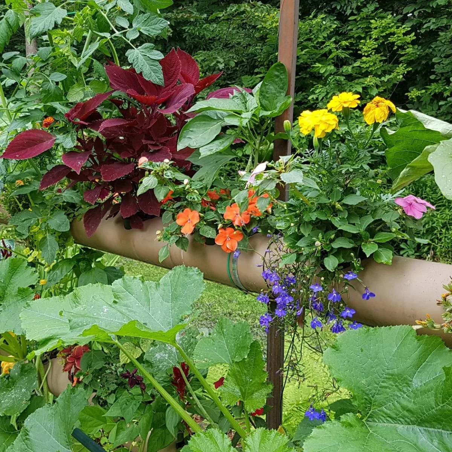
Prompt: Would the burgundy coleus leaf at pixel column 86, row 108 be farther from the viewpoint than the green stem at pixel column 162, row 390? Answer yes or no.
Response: Yes

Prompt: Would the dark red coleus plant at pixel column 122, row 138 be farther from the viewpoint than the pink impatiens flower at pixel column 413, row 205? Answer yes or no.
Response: Yes

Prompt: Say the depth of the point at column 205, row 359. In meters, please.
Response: Roughly 1.12m

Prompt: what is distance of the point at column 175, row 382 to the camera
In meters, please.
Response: Roughly 1.20m

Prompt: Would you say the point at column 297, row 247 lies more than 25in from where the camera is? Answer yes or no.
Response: Yes

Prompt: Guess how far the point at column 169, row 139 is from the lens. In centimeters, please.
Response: Roughly 134cm

